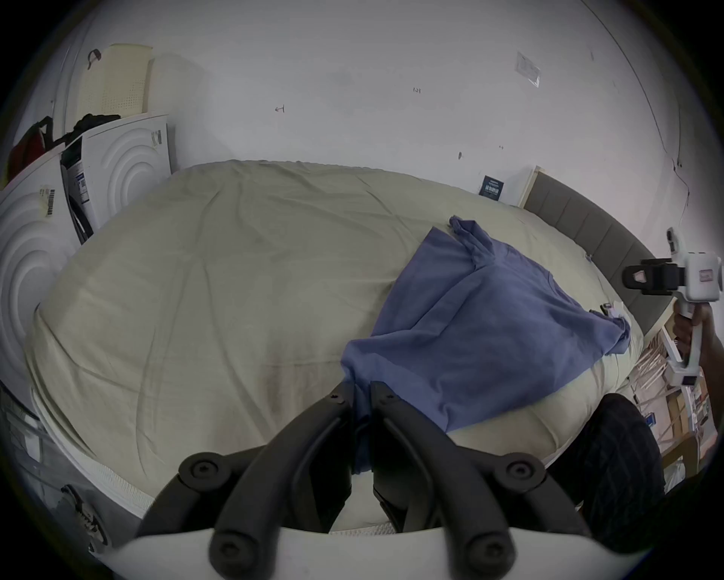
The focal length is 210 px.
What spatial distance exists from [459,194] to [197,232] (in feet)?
3.266

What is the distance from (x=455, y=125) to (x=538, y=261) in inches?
34.92

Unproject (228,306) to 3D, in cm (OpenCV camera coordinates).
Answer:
(-15.7, 1.8, 22.0)

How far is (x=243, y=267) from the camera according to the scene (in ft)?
0.880

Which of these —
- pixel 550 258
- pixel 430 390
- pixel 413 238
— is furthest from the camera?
pixel 550 258

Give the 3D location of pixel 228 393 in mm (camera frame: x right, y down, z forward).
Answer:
(-121, 92, 155)

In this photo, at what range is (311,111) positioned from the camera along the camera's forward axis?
0.768 meters

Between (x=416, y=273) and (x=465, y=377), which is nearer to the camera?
(x=465, y=377)

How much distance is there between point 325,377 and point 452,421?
127 mm

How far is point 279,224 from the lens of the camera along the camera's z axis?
1.186 ft

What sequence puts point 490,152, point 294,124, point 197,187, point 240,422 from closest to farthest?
point 240,422 < point 197,187 < point 294,124 < point 490,152

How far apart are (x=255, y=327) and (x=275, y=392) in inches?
3.01

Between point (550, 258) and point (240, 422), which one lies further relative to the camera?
point (550, 258)

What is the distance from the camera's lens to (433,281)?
30.5cm

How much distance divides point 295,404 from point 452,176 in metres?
1.318

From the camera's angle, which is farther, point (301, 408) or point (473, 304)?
point (473, 304)

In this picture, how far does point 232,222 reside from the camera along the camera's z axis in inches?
13.65

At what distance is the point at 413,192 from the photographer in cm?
69.5

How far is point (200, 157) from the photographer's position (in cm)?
78.8

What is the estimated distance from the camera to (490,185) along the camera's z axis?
1.111 m

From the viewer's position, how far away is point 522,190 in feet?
3.663

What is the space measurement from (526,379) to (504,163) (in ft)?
4.633

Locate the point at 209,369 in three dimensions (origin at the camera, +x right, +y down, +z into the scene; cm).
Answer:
(-14.8, 7.6, 16.5)
